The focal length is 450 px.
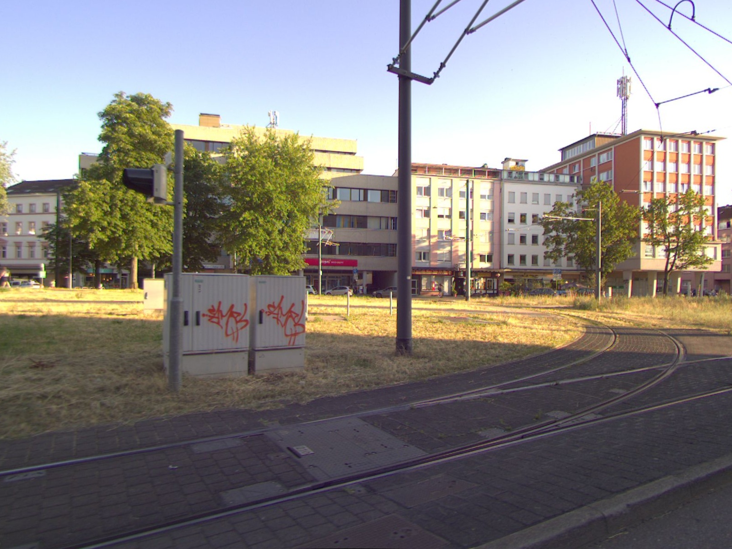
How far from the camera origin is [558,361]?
346 inches

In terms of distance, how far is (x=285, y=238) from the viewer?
44.1 meters

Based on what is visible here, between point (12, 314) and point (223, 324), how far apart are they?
26.2ft

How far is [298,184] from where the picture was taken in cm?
4190

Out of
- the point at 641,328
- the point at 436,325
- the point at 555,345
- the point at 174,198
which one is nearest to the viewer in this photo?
the point at 174,198

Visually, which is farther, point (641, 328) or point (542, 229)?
point (542, 229)

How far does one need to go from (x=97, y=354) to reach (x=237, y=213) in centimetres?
3768

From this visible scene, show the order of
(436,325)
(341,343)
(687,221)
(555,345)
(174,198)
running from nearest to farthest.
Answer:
(174,198)
(341,343)
(555,345)
(436,325)
(687,221)

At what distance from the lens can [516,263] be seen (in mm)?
67117

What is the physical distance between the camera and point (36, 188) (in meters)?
74.0

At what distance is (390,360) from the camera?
8.06 metres

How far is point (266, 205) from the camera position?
40.5 metres

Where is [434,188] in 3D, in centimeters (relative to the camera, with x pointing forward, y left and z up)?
(6416, -970, 1174)

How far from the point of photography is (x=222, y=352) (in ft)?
21.1

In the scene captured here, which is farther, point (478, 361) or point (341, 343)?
point (341, 343)

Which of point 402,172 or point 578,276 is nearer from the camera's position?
point 402,172

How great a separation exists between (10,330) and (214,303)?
511 cm

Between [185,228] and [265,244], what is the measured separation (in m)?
12.8

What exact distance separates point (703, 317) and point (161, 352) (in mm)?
20970

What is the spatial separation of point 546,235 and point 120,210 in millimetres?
51810

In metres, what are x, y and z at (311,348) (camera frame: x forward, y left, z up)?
(8.27, 1.01, -1.32)

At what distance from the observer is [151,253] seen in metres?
41.3

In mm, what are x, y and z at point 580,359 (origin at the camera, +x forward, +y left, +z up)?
(8922, -4182, -1594)
